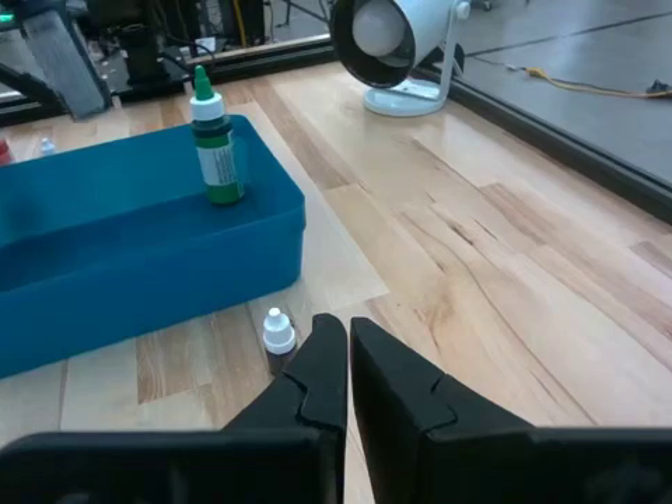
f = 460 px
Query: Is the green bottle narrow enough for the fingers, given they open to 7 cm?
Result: yep
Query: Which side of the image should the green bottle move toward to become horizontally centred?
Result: right
